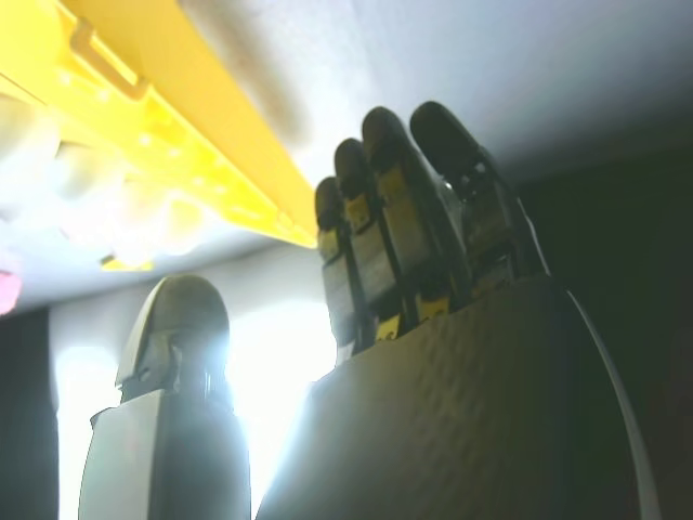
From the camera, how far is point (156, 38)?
5 in
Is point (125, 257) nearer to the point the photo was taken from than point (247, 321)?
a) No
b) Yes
b
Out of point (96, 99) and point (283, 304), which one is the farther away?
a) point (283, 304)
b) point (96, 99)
a
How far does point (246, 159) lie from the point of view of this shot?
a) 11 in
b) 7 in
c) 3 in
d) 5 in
b
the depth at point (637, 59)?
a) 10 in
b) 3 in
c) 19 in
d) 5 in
a
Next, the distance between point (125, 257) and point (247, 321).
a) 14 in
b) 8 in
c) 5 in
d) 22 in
b
